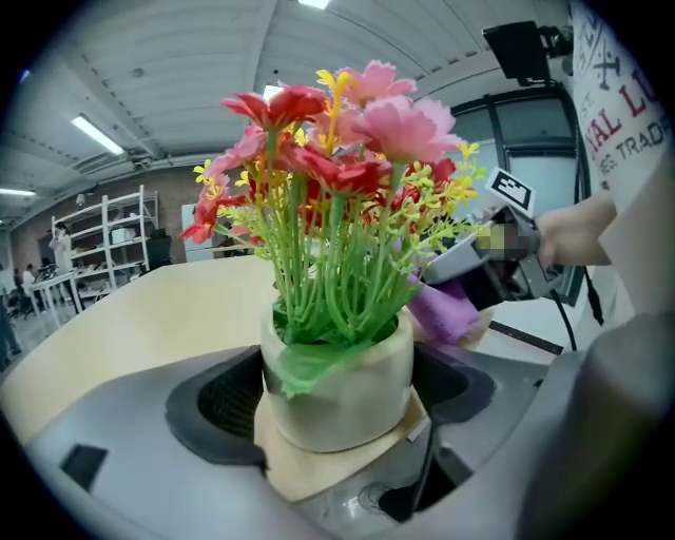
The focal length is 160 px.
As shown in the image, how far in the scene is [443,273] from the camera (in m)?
0.138

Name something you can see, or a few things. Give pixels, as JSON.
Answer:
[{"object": "pale flower pot", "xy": [338, 391]}]
